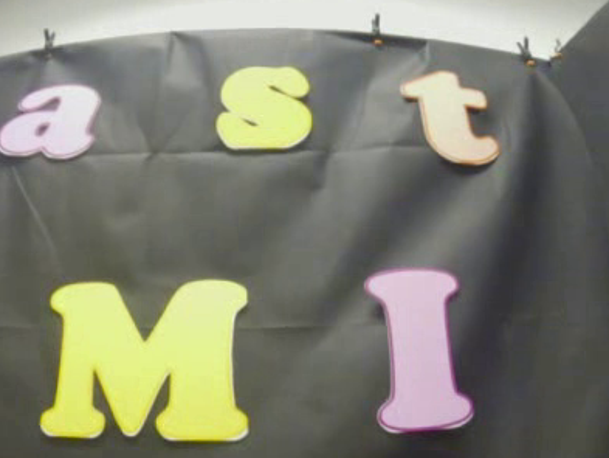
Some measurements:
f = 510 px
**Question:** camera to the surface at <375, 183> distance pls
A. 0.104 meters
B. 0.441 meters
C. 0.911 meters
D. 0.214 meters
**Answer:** C

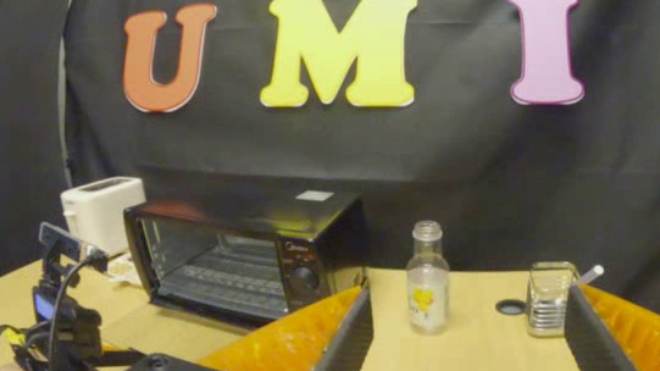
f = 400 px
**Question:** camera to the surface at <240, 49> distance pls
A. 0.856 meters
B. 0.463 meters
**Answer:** A

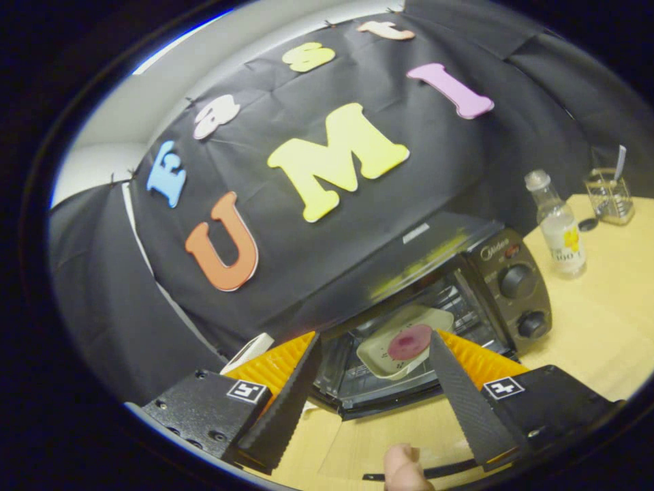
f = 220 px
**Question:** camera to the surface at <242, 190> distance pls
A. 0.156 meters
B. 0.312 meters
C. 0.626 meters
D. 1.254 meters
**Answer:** C

